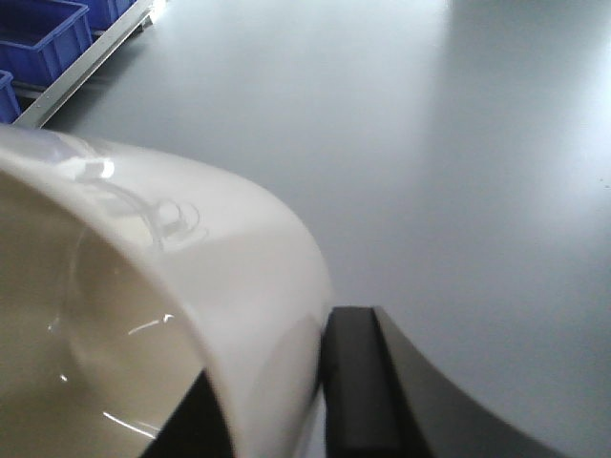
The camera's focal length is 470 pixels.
farther from camera: the spot at pixel (150, 197) or the spot at pixel (411, 314)? Tell me briefly.
Answer:
The spot at pixel (411, 314), I'd say.
Camera-to-spot at pixel (327, 79) range in centimeters? Tell me briefly.
Answer:
191 cm from the camera.
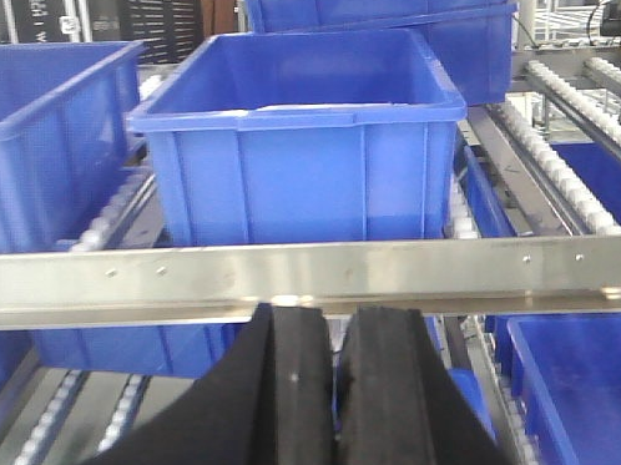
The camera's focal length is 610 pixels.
farther from camera: the spot at pixel (481, 43) or the spot at pixel (274, 220)? Tell me briefly.
Answer:
The spot at pixel (481, 43), I'd say.
Camera-to-spot at pixel (324, 39) range in centimeters? Tell me briefly.
Answer:
102 cm from the camera.
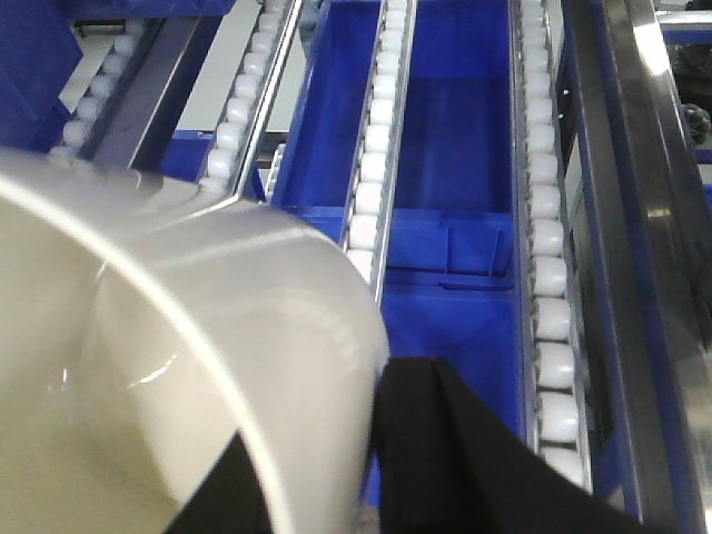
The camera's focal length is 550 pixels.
farther from camera: the spot at pixel (214, 21) or the spot at pixel (69, 179)? Tell me briefly.
Answer:
The spot at pixel (214, 21), I'd say.
Camera-to-spot at pixel (125, 134) range in centimeters? Tell me briefly.
Answer:
53 cm from the camera.
